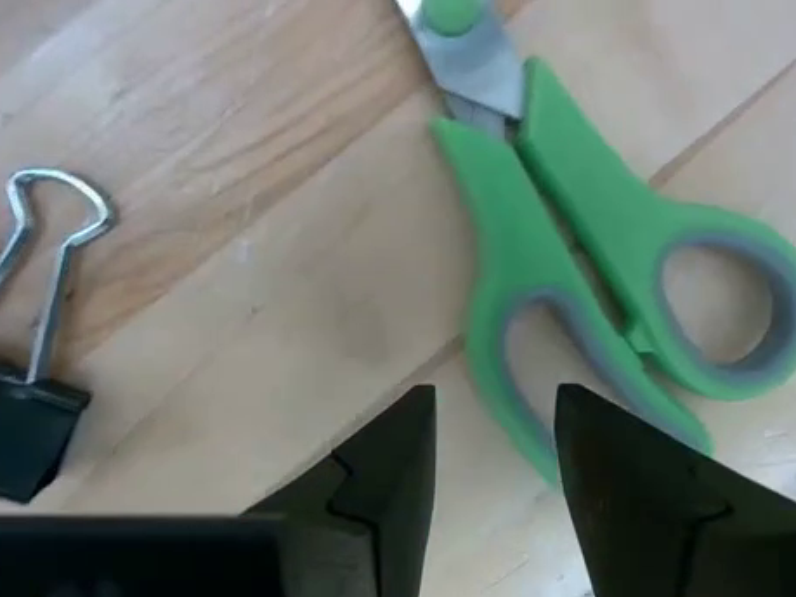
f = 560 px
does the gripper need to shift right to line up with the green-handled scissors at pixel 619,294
Yes
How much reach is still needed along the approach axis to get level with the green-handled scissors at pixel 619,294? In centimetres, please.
1.8 centimetres
